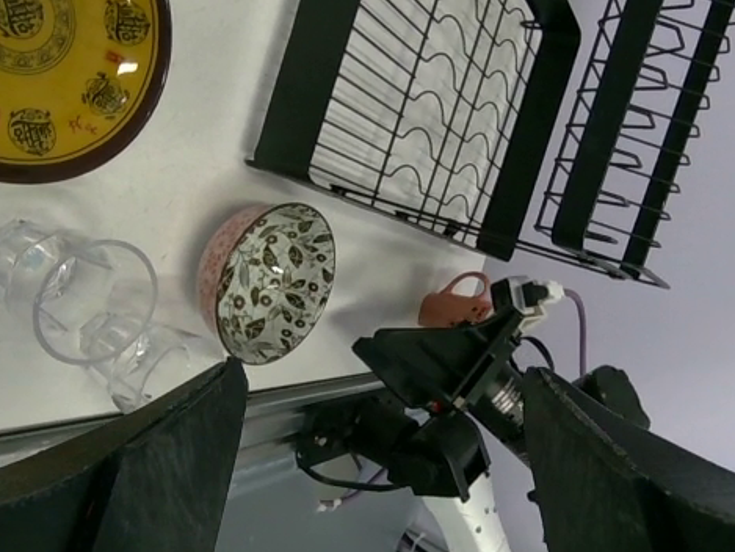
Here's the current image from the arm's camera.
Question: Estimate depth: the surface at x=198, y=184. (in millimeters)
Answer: 419 millimeters

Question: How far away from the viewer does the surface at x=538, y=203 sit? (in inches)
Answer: 34.0 inches

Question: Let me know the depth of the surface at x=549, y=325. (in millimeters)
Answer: 871 millimeters

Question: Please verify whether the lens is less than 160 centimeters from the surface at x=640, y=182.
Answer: Yes

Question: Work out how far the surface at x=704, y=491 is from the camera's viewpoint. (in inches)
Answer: 2.8 inches

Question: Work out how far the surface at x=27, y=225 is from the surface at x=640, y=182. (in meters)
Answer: 0.730 meters

